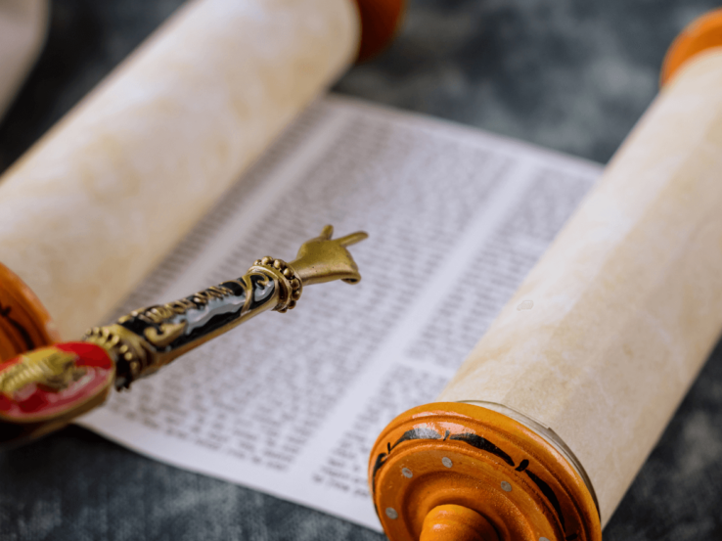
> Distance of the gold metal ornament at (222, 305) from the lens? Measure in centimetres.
About 28.4 cm
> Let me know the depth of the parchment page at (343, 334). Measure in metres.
About 0.388 m
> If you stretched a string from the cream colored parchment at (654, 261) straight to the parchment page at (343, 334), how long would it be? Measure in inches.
About 4.2 in
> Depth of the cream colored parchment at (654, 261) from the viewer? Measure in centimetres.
About 34.3 cm
